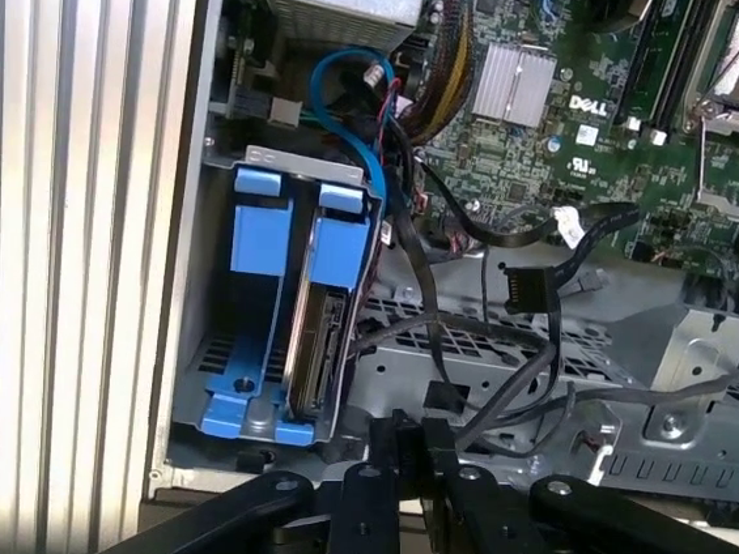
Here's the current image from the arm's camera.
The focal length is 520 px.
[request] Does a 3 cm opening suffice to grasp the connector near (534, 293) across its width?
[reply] Yes
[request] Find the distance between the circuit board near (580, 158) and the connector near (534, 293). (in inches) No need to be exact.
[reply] About 9 in apart.
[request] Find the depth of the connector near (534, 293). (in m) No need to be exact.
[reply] Estimated at 0.16 m.
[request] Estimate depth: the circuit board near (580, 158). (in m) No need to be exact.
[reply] 0.34 m.
